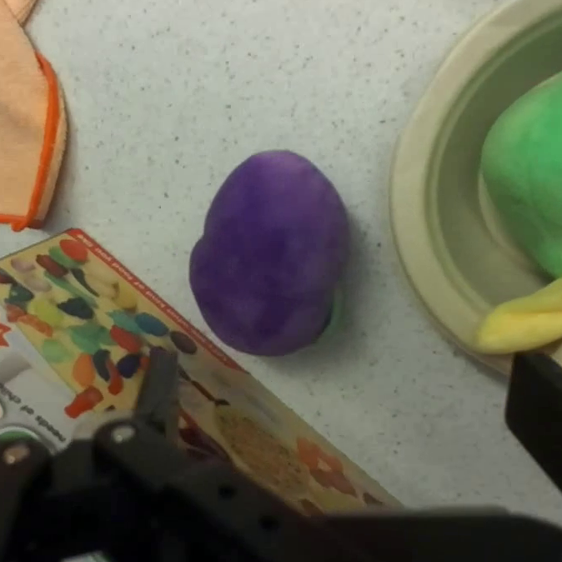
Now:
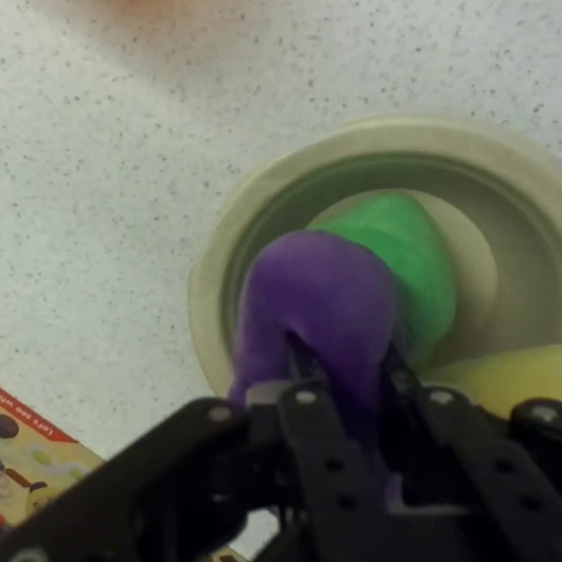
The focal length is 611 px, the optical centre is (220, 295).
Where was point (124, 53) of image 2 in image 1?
out of view
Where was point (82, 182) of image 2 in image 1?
[307, 81]
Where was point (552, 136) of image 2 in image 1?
out of view
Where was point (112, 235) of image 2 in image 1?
[329, 140]
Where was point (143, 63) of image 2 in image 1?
out of view
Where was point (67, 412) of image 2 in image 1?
hidden
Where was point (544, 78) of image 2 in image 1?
out of view
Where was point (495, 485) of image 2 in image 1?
on the gripper
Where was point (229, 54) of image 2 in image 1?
out of view
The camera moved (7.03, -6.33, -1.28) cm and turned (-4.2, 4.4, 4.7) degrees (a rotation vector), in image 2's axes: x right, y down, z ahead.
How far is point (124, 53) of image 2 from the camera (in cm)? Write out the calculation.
In image 1: out of view, so can't triangulate
Depth ≈ 24.5 cm
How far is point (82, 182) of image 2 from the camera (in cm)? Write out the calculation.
In image 1: (307, 81)
Lens distortion: small
Corrected for the turn = (307, 81) rotated by (4.2, -4.4, -4.7) degrees = (241, 26)
Disparity in x = 241 − 82 = 159 px
Pixels from centre = 241 − 220 = 21 px
Depth = (focal length × move right − pixels from centre × move ahead) ÷ disparity = (611 × 7.03 − 21 × (-1.28)) ÷ 159 = (4295.33 − (-26.88)) ÷ 159 = 4322.21 ÷ 159 = 27.2 cm
